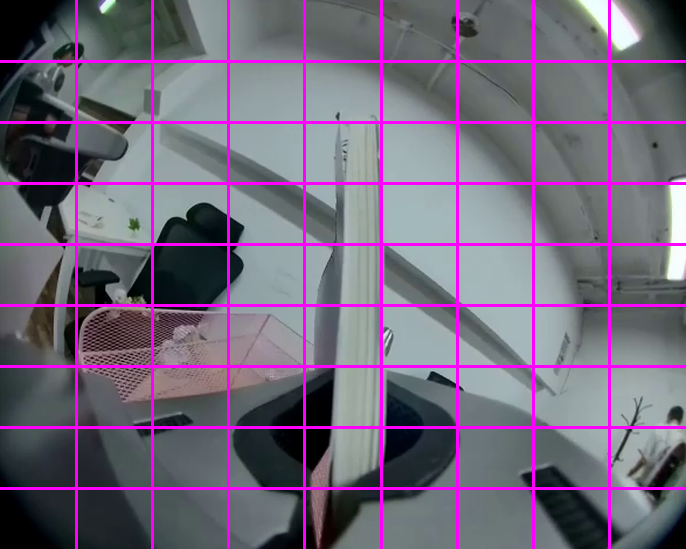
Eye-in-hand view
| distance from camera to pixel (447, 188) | 104.0 centimetres |
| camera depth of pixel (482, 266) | 104.9 centimetres |
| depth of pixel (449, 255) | 101.1 centimetres |
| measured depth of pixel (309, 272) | 102.3 centimetres |
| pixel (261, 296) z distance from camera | 96.8 centimetres |
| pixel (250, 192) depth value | 99.5 centimetres |
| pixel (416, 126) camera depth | 104.1 centimetres |
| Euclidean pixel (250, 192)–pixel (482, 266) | 163.7 centimetres |
